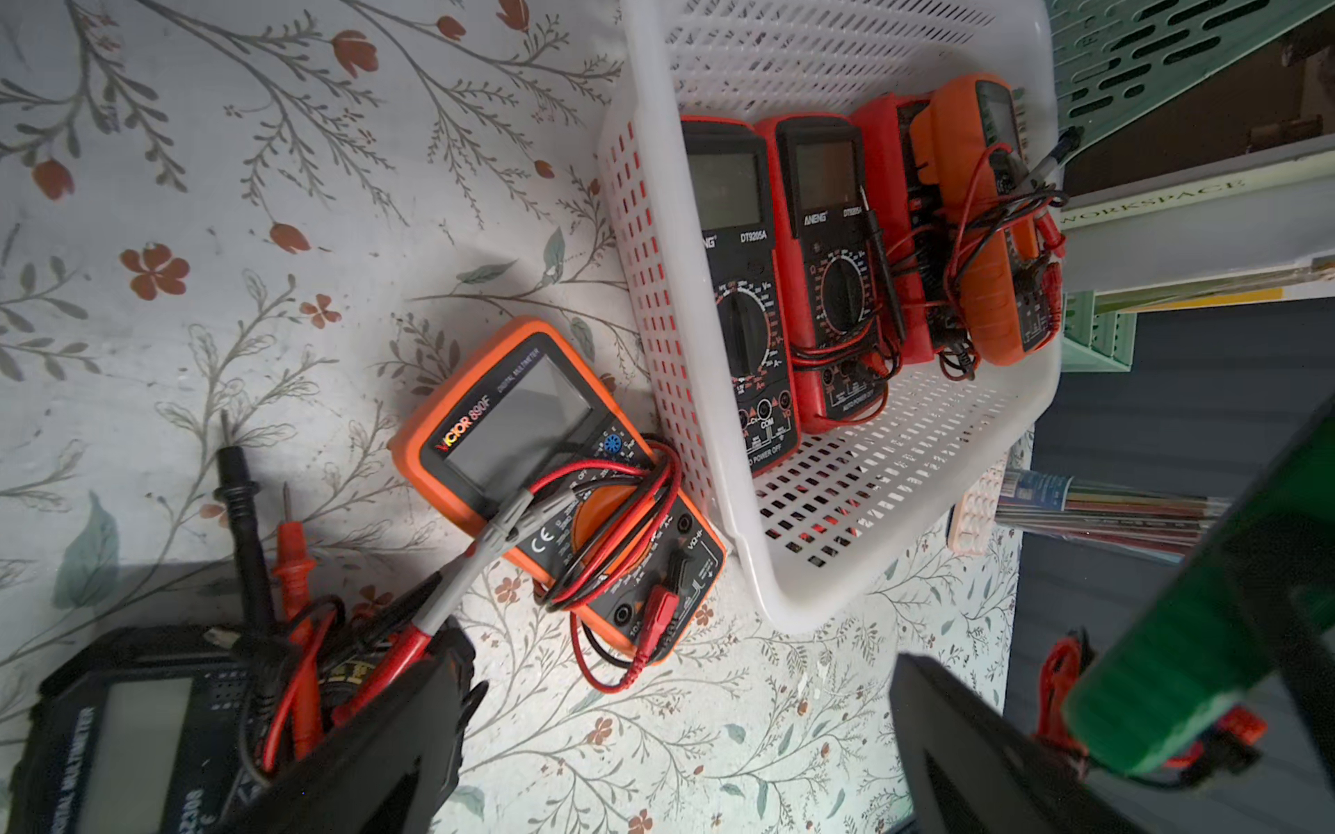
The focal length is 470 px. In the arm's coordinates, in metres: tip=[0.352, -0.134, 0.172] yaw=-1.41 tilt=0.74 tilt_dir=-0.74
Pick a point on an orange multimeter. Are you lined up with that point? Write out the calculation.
Orange multimeter: at (521, 415)
Where the gripper would land if lowered vertically: (509, 549)
Gap right in the image ≈ 0.009 m
Gap up in the image ≈ 0.048 m
Image right, in the arm's axes = (cos(yaw), sin(yaw)) = (cos(-1.41), sin(-1.41)) = (0.160, -0.987)
Image up, in the arm's axes = (-sin(yaw), cos(yaw)) = (0.987, 0.160)
Move = gap right × image right + gap up × image up = 0.009 × (0.160, -0.987) + 0.048 × (0.987, 0.160) = (0.049, -0.001) m
New position = tip + move = (0.352, -0.134) + (0.049, -0.001) = (0.401, -0.135) m
Length of the move = √(0.049² + (-0.001)²) = 0.049 m
Lined up (within 0.02 m)? 0.049 ≥ 0.02, so no
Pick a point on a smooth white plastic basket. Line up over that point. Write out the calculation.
Smooth white plastic basket: at (836, 511)
Where the gripper would land if lowered vertically: (509, 549)
Gap right in the image ≈ 0.175 m
Gap up in the image ≈ -0.005 m, after correcting for the viewing angle (in raw pixels, the point is above the landing spot)
Image right, in the arm's axes = (cos(yaw), sin(yaw)) = (cos(-1.41), sin(-1.41)) = (0.160, -0.987)
Image up, in the arm's axes = (-sin(yaw), cos(yaw)) = (0.987, 0.160)
Move = gap right × image right + gap up × image up = 0.175 × (0.160, -0.987) + (-0.005) × (0.987, 0.160) = (0.023, -0.174) m
New position = tip + move = (0.352, -0.134) + (0.023, -0.174) = (0.375, -0.308) m
Length of the move = √(0.023² + (-0.174)²) = 0.176 m
Already lined up (within 0.02 m)? 0.176 ≥ 0.02, so no
